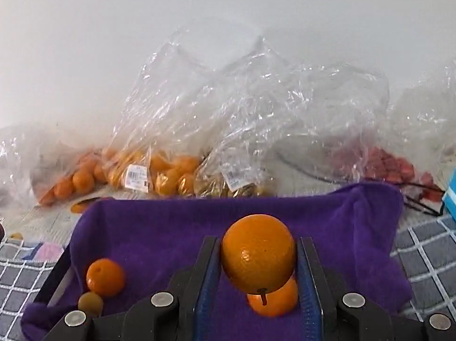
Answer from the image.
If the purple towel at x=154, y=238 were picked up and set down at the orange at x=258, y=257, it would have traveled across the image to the right.
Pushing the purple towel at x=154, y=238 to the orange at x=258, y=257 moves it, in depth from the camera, closer
